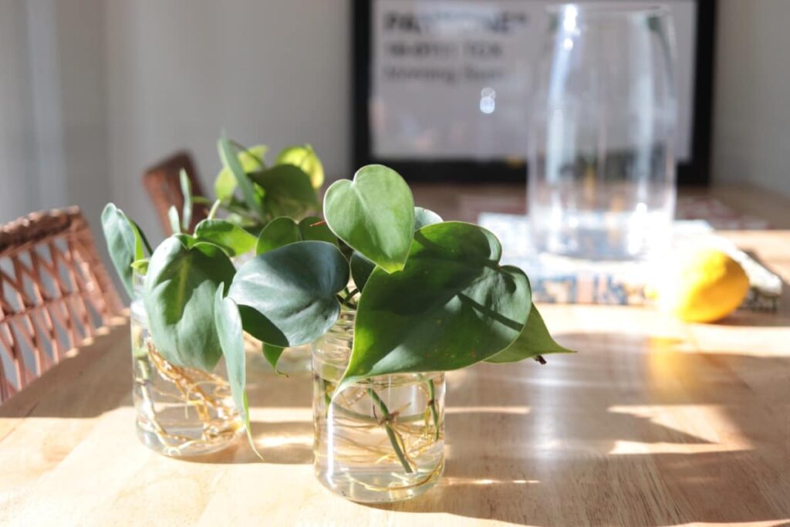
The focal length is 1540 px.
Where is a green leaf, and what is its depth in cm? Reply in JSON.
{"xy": [438, 305], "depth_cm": 72.1}
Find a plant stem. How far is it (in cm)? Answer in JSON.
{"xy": [390, 431], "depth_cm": 78.0}
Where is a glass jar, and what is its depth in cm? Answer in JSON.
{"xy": [374, 427], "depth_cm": 78.2}
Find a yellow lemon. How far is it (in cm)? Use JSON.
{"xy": [700, 286], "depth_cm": 113.4}
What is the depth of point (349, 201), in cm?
71.1
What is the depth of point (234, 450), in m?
0.861
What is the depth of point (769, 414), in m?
0.932
